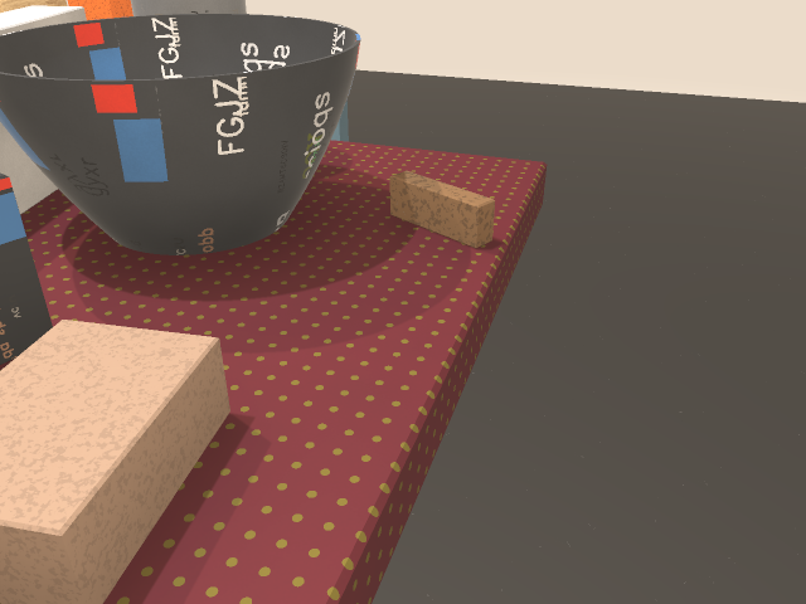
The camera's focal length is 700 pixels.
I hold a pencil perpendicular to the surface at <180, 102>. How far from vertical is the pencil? 80 deg
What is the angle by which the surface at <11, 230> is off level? 90 deg
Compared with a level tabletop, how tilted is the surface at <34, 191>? 90 deg
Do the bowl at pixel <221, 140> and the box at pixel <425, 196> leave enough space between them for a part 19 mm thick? yes
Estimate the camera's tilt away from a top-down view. 60 deg
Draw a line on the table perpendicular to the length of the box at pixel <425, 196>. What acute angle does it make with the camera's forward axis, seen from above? 45 deg
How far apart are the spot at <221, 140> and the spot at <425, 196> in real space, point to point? 106 mm
